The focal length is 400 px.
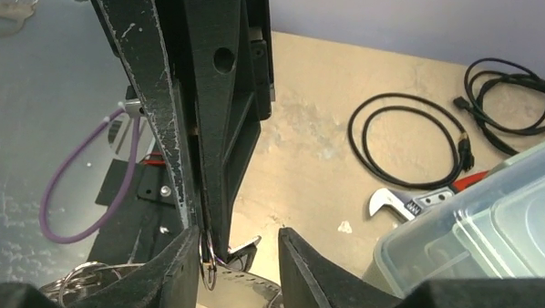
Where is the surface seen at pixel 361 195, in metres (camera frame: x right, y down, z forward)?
(0.116, 0.054, 0.530)

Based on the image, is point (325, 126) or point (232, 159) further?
point (325, 126)

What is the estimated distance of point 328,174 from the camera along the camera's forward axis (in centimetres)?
54.2

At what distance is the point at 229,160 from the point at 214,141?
0.76 inches

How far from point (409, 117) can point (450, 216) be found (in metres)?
0.34

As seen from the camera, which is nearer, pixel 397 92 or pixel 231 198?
pixel 231 198

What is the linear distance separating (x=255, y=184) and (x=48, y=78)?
35.0cm

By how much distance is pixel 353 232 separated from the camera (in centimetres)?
50.1

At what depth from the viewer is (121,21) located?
13.9 cm

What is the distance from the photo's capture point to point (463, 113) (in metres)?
0.63

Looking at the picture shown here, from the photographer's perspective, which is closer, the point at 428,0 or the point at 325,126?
the point at 325,126

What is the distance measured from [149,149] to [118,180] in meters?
0.06

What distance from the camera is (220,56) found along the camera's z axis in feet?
0.49

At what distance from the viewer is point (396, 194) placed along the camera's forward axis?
53.2cm

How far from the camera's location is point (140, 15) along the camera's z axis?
5.46 inches

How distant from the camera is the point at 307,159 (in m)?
0.55

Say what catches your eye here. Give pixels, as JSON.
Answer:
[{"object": "small ring", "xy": [209, 261]}]

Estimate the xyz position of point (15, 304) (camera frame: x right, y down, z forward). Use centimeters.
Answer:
(-2.1, 1.2, 3.1)
